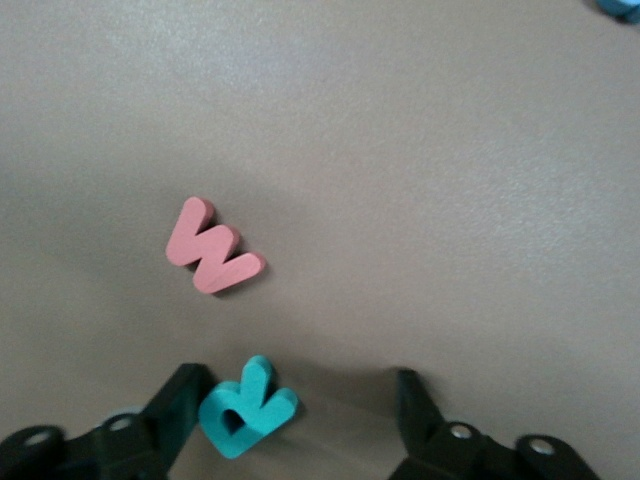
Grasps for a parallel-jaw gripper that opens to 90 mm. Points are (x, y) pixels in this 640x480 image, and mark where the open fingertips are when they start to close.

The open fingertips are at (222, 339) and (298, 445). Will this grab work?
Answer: Yes

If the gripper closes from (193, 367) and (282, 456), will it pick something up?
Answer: Yes

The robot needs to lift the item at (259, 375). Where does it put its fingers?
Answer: [[168, 375], [339, 429]]

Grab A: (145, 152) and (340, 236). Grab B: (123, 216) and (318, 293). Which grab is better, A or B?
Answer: B

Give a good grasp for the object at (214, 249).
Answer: [[170, 292], [257, 206]]

